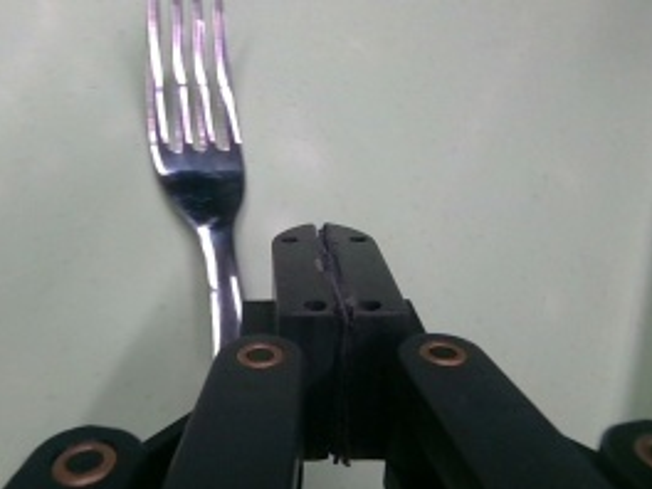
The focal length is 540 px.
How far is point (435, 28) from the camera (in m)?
0.190
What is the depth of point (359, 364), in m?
0.082
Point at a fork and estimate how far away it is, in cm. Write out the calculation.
Position in the image: (198, 183)
Edges: (159, 180), (242, 167)
Size in the image = sqrt((242 - 159)**2 + (180 - 167)**2) = 84 px
Actual size ~ 2.3 cm
Distance from the camera = focal length * actual size / size in the image = 540 * 2.3 / 84 = 14.8 cm
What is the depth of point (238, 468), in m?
0.057
